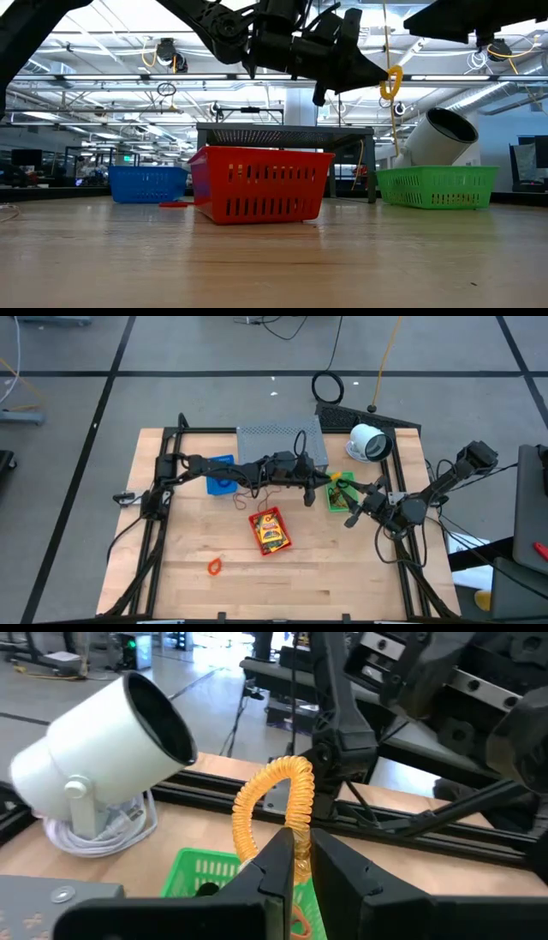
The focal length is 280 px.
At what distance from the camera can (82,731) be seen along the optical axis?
243mm

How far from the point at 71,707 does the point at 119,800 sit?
10.178 ft

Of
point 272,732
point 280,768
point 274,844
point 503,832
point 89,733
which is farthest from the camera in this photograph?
point 272,732

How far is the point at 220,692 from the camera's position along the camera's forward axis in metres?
3.87

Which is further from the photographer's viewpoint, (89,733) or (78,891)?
(89,733)

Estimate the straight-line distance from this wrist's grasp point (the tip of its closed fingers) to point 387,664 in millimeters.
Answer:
145

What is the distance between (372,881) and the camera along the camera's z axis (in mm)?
64

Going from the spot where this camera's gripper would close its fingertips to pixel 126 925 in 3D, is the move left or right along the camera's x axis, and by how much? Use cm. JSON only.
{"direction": "left", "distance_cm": 2.9}

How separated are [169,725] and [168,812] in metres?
0.14

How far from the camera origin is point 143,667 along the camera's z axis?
163.95 inches

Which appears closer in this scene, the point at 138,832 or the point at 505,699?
the point at 505,699

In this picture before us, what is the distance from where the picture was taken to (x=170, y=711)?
1.073 feet

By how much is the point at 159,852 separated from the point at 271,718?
10.431 ft

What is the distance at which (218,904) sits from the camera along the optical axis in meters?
0.04

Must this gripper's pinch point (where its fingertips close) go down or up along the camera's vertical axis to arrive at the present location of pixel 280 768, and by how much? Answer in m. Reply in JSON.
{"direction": "up", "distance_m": 0.028}

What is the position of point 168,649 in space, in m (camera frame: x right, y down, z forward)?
(-1.932, -2.491, 4.918)

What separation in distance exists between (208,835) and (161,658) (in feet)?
17.84

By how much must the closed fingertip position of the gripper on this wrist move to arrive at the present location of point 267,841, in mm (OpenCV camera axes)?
(-23, 54, 278)

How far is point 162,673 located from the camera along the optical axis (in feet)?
13.70

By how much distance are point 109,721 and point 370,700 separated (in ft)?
1.85

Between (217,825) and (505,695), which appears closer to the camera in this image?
(505,695)

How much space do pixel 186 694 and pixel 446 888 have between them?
374.5cm

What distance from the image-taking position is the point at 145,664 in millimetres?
4247

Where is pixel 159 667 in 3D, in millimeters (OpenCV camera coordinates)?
(-1873, -1949, 4422)

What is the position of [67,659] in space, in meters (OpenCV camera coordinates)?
(-2.541, -1.579, 3.331)

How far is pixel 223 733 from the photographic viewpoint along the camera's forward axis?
273.0 cm

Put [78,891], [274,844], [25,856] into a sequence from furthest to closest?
[25,856], [78,891], [274,844]
